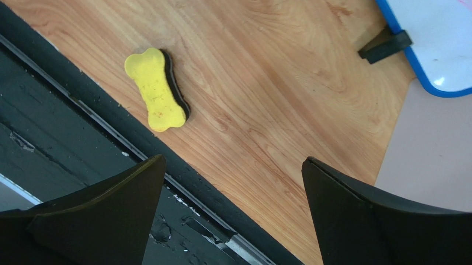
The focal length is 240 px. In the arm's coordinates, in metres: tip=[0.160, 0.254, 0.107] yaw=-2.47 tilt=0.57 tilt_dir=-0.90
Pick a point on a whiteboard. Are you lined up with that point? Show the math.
Whiteboard: at (435, 20)
Where the gripper would land: (233, 120)
Offset right in the picture ≈ 0.147 m
Offset up in the picture ≈ 0.084 m
Picture right, in the arm's axes = (cos(yaw), sin(yaw)) = (cos(-2.47), sin(-2.47)) = (-0.783, -0.622)
Picture up, in the arm's axes = (-sin(yaw), cos(yaw)) = (0.622, -0.783)
Move = offset right × picture right + offset up × picture up = 0.147 × (-0.783, -0.622) + 0.084 × (0.622, -0.783) = (-0.063, -0.157) m
New position = tip + move = (0.160, 0.254) + (-0.063, -0.157) = (0.097, 0.097) m
Length of the move = √((-0.063)² + (-0.157)²) = 0.169 m
Lined up (within 0.02 m)? 0.169 ≥ 0.02, so no
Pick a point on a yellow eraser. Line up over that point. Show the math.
Yellow eraser: at (148, 65)
Where the gripper would land: (233, 120)
Offset right in the picture ≈ -0.072 m
Offset up in the picture ≈ 0.054 m
Picture right, in the arm's axes = (cos(yaw), sin(yaw)) = (cos(-2.47), sin(-2.47)) = (-0.783, -0.622)
Picture up, in the arm's axes = (-sin(yaw), cos(yaw)) = (0.622, -0.783)
Move = offset right × picture right + offset up × picture up = -0.072 × (-0.783, -0.622) + 0.054 × (0.622, -0.783) = (0.090, 0.003) m
New position = tip + move = (0.160, 0.254) + (0.090, 0.003) = (0.250, 0.257) m
Length of the move = √(0.090² + 0.003²) = 0.090 m
Lined up already (within 0.02 m)? 0.090 ≥ 0.02, so no
